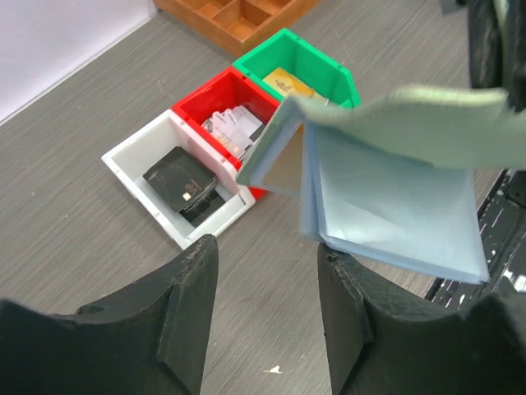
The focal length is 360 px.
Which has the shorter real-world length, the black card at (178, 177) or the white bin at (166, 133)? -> the black card
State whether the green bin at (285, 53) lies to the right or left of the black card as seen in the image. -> right
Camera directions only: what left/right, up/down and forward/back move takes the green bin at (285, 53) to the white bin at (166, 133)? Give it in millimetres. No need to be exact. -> left: 181 millimetres; down: 153 millimetres; back: 79 millimetres
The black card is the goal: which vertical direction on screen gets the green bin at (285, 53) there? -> down
